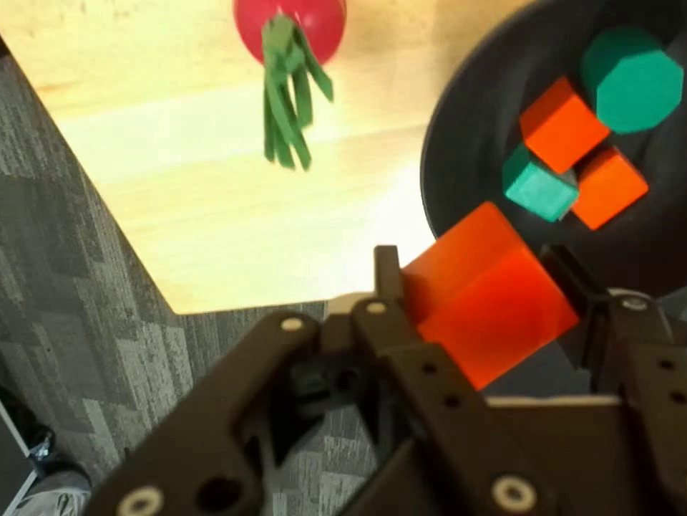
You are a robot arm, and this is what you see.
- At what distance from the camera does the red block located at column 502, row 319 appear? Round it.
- 14 cm
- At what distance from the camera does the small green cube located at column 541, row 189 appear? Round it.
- 27 cm
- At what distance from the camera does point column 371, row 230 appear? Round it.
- 35 cm
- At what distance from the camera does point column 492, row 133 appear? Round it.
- 29 cm
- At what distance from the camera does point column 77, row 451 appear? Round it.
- 245 cm
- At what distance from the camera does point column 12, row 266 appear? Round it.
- 175 cm
